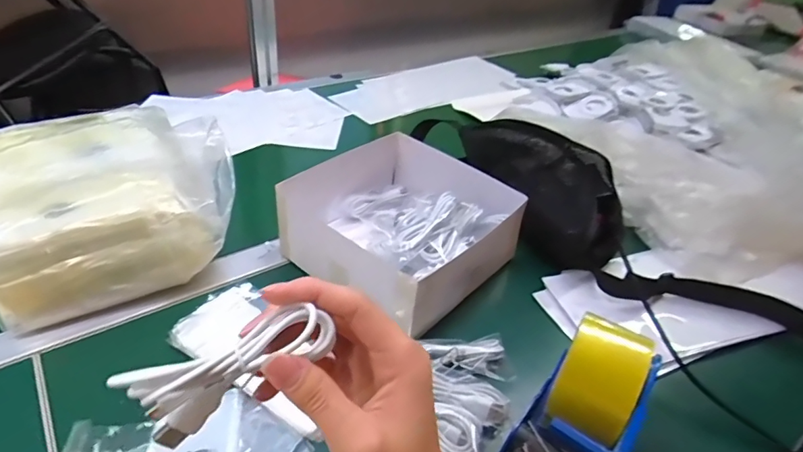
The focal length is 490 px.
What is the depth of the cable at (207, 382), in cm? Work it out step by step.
Edges: (146, 410), (336, 333)
True span: about 9.5 cm
Span in pixels = sqrt((336 - 146)^2 + (410 - 333)^2) = 205 px
Distance = focal length * true span / span in pixels = 490 * 9.5 / 205 = 22.7 cm
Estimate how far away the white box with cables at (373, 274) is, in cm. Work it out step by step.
Edges: (298, 172), (482, 283)
True span: about 25.0 cm
Span in pixels = sqrt((482 - 298)^2 + (283 - 172)^2) = 215 px
Distance = focal length * true span / span in pixels = 490 * 25.0 / 215 = 57.0 cm
